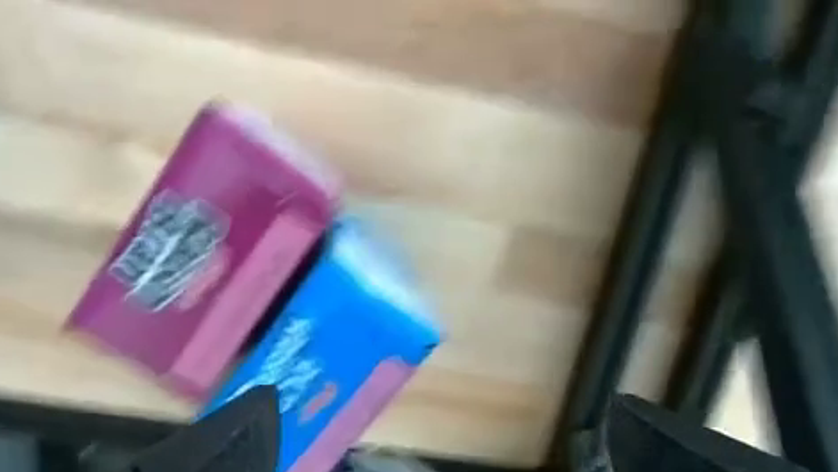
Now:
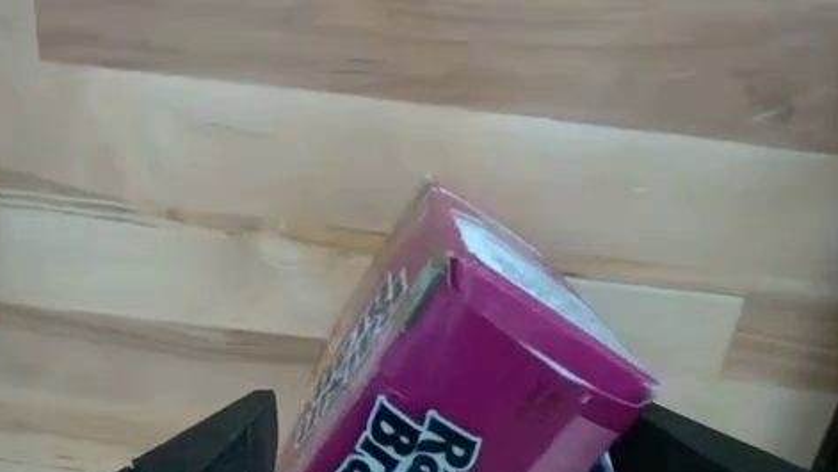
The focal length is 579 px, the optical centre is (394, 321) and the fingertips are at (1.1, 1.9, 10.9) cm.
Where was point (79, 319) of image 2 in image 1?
out of view
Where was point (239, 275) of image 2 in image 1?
[104, 178]
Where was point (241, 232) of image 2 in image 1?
[109, 142]
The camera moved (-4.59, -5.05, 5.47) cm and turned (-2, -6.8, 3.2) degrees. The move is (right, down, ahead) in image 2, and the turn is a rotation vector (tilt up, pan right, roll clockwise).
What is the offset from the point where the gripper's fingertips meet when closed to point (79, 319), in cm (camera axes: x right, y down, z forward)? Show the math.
Match in image 1: out of view, so can't triangulate
Depth by eye ~ 22.3 cm
Right of the camera ~ -12.3 cm
Down from the camera ~ -0.1 cm
From the fingertips = (right, down, depth) - fingertips = (-12.3, -0.1, 22.3) - (1.1, 1.9, 10.9) = (-13.4, -2.0, 11.4) cm
Would the fingertips close on that exact spot? no
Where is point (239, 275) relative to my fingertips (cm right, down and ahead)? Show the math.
Match in image 1: (104, 178)
Lens distortion: small
Without the rotation = (104, 178) rotated by (2, 6.8, -3.2) degrees = (176, 178)
Parallax in y = 178 - 275 = -97 px
Pixels from centre = 178 - 321 = -143 px
Depth = (focal length * move down - pixels from centre * move ahead) / parallax = (579 * (-5.05) - (-143) * 5.47) / (-97) = (-2923.95 - (-782.21)) / (-97) = -2141.74 / (-97) = 22.1 cm
Right of the camera = (x - centre x) * depth / focal length = (239 - 394) * 22.1 / 579 = -5.9 cm
Down from the camera = (y - centre y) * depth / focal length = (275 - 321) * 22.1 / 579 = -1.8 cm
From the fingertips = (right, down, depth) - fingertips = (-5.9, -1.8, 22.1) - (1.1, 1.9, 10.9) = (-7.0, -3.7, 11.2) cm
Would the fingertips close on that exact spot? no
